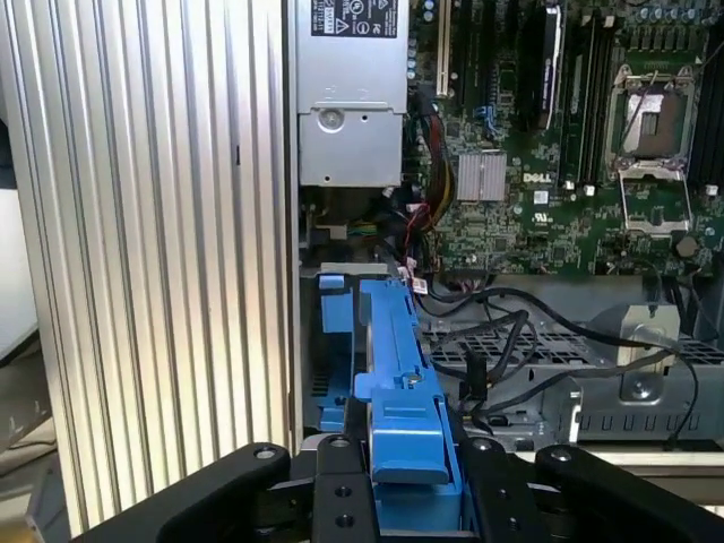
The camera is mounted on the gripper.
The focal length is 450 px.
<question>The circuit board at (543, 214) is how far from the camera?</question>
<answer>43.6 cm</answer>
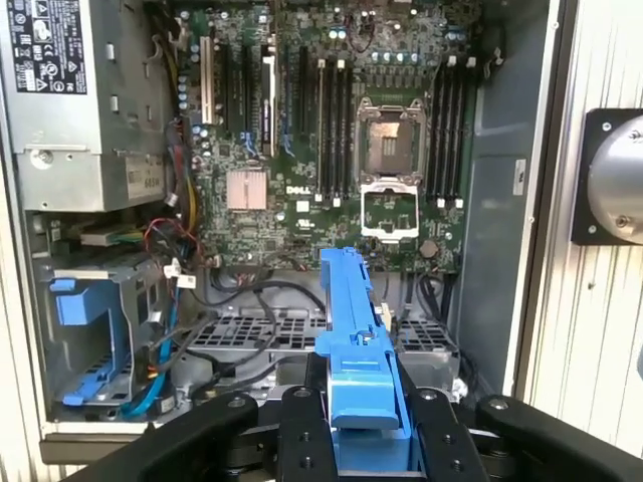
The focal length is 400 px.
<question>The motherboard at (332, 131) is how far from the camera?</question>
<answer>44.0 cm</answer>
